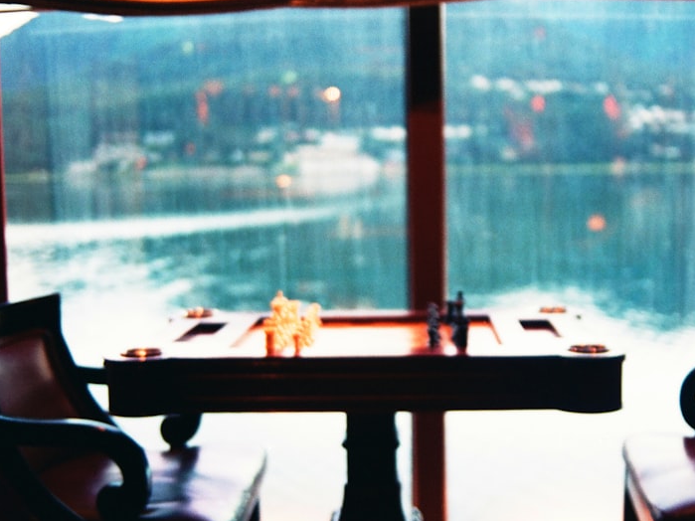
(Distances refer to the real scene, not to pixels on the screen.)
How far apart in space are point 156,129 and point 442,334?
145 centimetres

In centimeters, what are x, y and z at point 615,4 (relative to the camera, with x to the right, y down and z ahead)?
(101, -96, 343)

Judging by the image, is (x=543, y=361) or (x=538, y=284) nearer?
(x=543, y=361)

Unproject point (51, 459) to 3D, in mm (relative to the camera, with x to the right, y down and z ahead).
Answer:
(-853, 574, 2700)

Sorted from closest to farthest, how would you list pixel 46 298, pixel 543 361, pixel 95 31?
1. pixel 543 361
2. pixel 46 298
3. pixel 95 31

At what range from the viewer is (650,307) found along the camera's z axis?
3568 millimetres

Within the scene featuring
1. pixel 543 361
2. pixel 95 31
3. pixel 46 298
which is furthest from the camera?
pixel 95 31

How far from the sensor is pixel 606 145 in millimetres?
3511

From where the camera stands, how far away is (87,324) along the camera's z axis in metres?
3.61

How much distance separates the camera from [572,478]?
361cm

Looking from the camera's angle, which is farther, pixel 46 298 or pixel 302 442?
pixel 302 442

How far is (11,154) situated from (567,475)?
2.47 metres

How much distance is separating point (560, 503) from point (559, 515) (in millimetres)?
46

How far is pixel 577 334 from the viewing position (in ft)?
8.82

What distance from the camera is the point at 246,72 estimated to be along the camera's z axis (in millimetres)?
3517

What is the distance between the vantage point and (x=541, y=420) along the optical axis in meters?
3.60

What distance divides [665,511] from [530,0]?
6.41 ft

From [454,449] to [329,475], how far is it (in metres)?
0.50

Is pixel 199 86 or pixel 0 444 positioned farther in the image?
pixel 199 86

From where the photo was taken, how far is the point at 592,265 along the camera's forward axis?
3.56m

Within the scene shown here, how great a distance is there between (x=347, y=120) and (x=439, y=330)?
1.06 metres

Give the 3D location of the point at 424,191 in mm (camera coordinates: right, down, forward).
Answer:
(284, -256, 3407)

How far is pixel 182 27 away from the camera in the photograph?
3495mm
